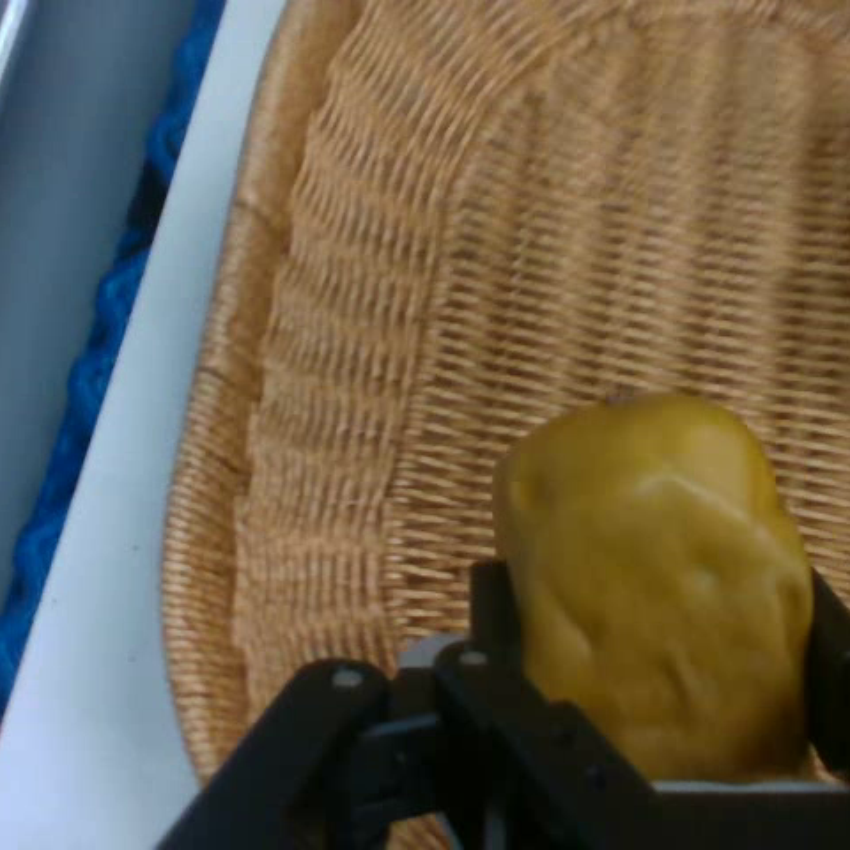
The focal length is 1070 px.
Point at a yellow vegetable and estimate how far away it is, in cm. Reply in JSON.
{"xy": [647, 535], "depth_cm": 15.3}
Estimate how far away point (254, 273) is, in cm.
32.7
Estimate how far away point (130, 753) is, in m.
0.34
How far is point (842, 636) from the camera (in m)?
0.15
